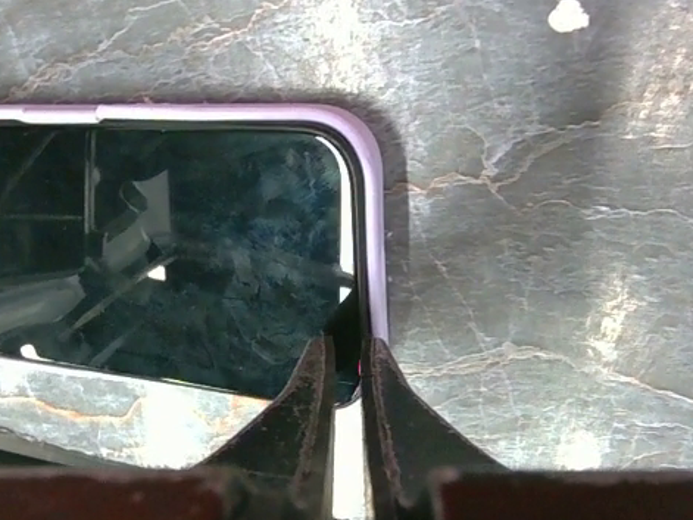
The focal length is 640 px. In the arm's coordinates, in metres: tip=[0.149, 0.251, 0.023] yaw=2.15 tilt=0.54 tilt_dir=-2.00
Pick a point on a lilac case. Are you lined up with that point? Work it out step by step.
Lilac case: at (322, 115)
Where the gripper would land: (369, 319)
Gap right in the picture ≈ -0.009 m
Gap up in the picture ≈ 0.052 m
Picture right, in the arm's axes = (cos(yaw), sin(yaw)) = (cos(2.15), sin(2.15)) = (-0.547, 0.837)
Picture up, in the arm's axes = (-sin(yaw), cos(yaw)) = (-0.837, -0.547)
Move = gap right · picture right + gap up · picture up = -0.009 · (-0.547, 0.837) + 0.052 · (-0.837, -0.547) = (-0.039, -0.036) m
Target = tip + move = (0.149, 0.251) + (-0.039, -0.036) = (0.110, 0.215) m
Distance to move = √((-0.039)² + (-0.036)²) = 0.053 m
Lined up (within 0.02 m)? 0.053 ≥ 0.02, so no
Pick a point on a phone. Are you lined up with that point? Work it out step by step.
Phone: at (150, 233)
Where the gripper would land: (369, 319)
Gap right in the picture ≈ -0.056 m
Gap up in the picture ≈ 0.021 m
Picture right, in the arm's axes = (cos(yaw), sin(yaw)) = (cos(2.15), sin(2.15)) = (-0.547, 0.837)
Picture up, in the arm's axes = (-sin(yaw), cos(yaw)) = (-0.837, -0.547)
Move = gap right · picture right + gap up · picture up = -0.056 · (-0.547, 0.837) + 0.021 · (-0.837, -0.547) = (0.013, -0.058) m
Target = tip + move = (0.149, 0.251) + (0.013, -0.058) = (0.162, 0.193) m
Distance to move = √(0.013² + (-0.058)²) = 0.059 m
Lined up (within 0.02 m)? 0.059 ≥ 0.02, so no
